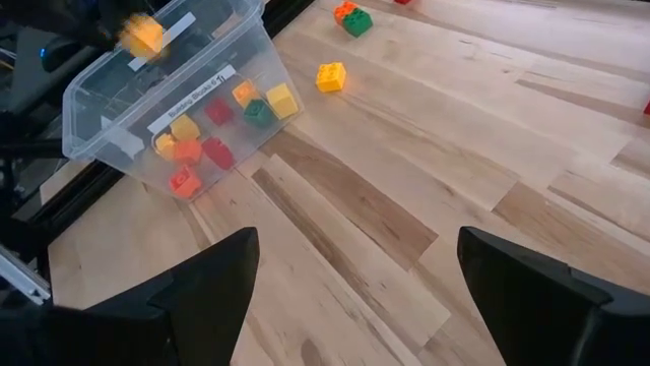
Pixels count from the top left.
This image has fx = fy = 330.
To separate the red block located at (x=217, y=151) from the gripper, is it good advice to move the red block located at (x=217, y=151) toward the camera image's left?
1. no
2. yes
2
Someone who gets it wrong says the red block located at (x=217, y=151) is on which side of the gripper in the camera view, right or left?
1. left
2. right
2
